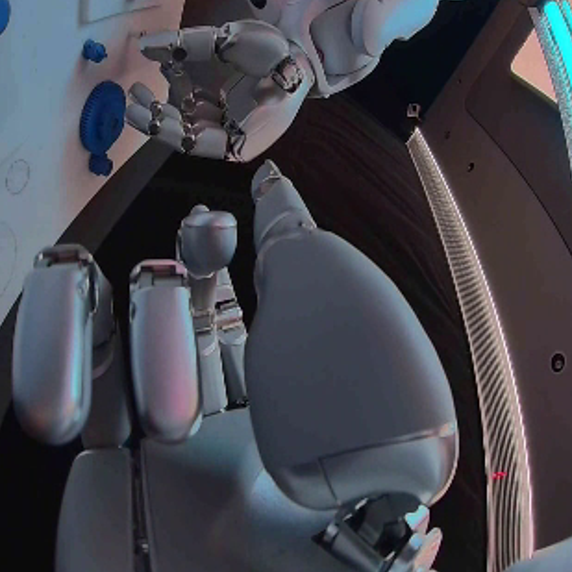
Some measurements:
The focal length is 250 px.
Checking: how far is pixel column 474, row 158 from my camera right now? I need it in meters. Roughly 1.980 meters
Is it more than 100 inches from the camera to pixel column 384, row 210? Nope
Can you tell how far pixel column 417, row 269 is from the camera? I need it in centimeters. Roughly 160.7 centimeters
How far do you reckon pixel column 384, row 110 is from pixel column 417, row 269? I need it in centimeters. Roughly 207.7 centimeters
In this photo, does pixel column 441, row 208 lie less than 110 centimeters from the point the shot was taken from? Nope
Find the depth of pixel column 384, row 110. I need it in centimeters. Roughly 273.5 centimeters
